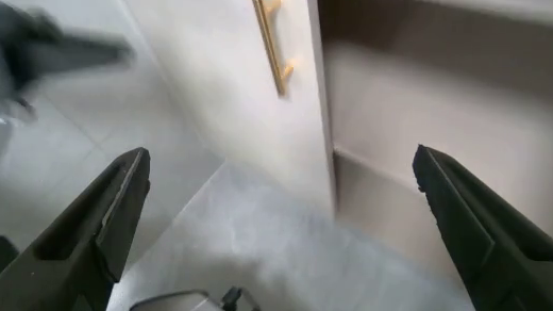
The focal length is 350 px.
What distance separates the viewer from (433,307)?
0.789m

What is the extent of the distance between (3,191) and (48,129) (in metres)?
0.141

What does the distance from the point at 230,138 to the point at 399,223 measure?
437 mm

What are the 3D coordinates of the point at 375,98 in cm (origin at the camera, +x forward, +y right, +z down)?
(63.3, 17.5, -10.1)

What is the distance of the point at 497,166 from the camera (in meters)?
0.521

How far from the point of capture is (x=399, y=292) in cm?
82.1

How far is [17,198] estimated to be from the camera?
646 millimetres

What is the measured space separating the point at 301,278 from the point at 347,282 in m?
0.113

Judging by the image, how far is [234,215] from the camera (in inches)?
40.00

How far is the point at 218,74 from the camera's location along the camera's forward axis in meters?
0.591

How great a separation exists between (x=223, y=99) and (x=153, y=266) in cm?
59.2

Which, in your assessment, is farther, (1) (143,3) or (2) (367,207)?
(2) (367,207)

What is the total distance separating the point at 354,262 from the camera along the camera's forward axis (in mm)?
878

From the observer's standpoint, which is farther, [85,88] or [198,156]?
[198,156]

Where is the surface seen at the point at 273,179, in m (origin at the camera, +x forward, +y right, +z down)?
(0.862, -0.009, 0.059)

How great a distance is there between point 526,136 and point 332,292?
537 mm

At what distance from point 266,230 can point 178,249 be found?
26.7cm

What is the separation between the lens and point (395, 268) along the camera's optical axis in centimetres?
85.0

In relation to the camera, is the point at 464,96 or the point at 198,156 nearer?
the point at 464,96

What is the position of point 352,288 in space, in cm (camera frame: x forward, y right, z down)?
(84.8, 18.2, 32.1)

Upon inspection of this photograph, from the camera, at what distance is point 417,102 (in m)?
0.611
